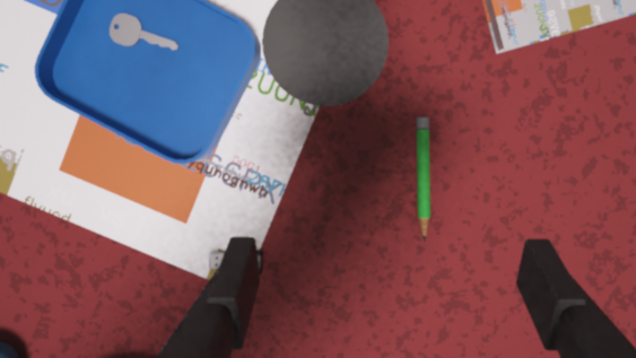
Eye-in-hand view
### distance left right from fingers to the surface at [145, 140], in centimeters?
Left: 16.6 centimeters.

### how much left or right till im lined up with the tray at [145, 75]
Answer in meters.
Left: 0.166 meters.

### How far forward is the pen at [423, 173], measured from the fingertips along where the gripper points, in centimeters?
Approx. 20.5 centimeters.

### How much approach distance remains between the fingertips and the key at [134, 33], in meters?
Approx. 0.252 meters.

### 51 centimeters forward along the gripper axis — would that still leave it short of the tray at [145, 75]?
No.

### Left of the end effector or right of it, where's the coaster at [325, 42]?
Left.

